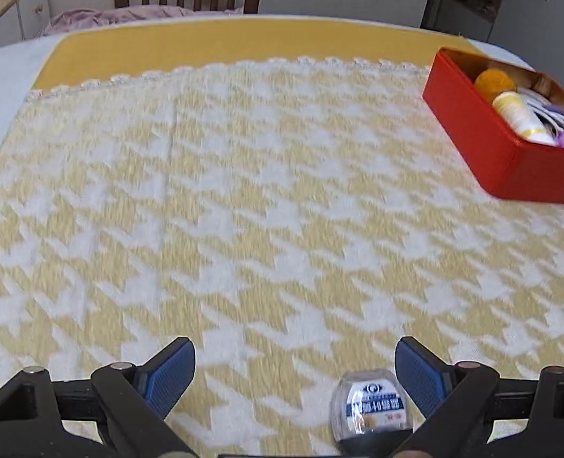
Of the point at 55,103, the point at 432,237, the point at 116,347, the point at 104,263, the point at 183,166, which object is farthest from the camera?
the point at 55,103

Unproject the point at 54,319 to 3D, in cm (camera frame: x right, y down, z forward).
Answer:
(-13.3, 5.1, 20.3)

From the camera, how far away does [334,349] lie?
21.2 centimetres

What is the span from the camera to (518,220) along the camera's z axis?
30.4 cm

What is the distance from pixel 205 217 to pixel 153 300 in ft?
0.234

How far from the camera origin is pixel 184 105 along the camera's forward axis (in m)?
0.355

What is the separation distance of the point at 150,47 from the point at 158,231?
317mm

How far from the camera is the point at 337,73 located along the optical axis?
439mm

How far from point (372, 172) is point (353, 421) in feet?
0.680

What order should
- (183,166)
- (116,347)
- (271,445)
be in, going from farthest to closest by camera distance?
1. (183,166)
2. (116,347)
3. (271,445)

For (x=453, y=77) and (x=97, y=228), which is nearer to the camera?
(x=97, y=228)

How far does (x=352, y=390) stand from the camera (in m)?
0.179

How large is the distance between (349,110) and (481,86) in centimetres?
16.1

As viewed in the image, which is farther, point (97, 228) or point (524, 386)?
point (97, 228)

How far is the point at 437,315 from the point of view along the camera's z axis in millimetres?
232

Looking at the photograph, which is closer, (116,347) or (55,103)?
(116,347)

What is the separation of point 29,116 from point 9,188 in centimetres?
11.5

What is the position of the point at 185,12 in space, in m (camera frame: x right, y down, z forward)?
(-0.250, -0.561, 0.908)

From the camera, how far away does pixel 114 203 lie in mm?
269

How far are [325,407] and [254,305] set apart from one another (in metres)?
0.071

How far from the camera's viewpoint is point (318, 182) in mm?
304

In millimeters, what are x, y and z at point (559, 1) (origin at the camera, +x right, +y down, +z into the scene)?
(1617, -1378, 1661)

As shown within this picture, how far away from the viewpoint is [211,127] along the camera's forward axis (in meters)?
0.341
